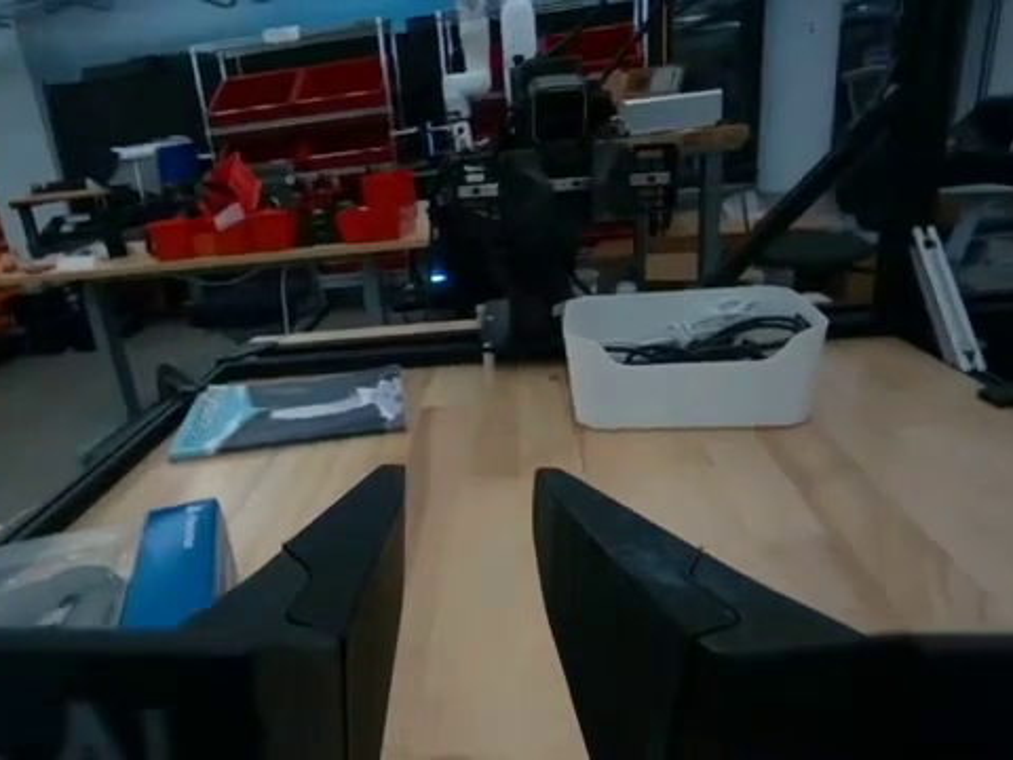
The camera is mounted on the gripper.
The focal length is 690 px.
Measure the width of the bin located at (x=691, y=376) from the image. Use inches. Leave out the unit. 8
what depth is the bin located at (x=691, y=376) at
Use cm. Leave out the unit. 53
